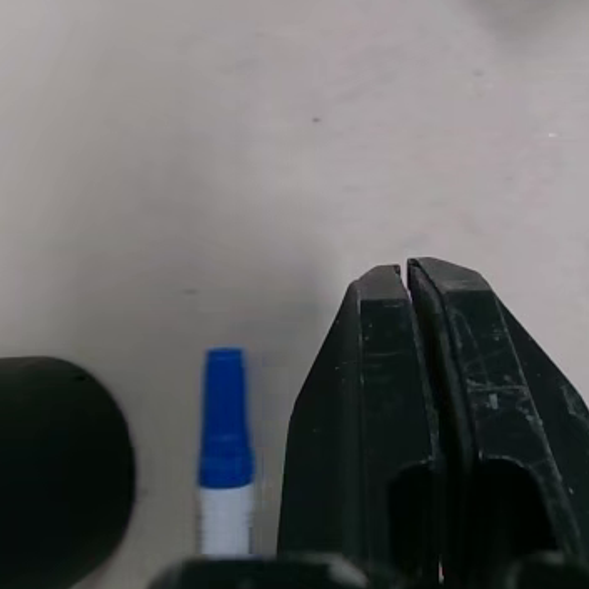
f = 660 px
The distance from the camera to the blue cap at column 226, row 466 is 14 cm.
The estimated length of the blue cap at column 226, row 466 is 3 cm.
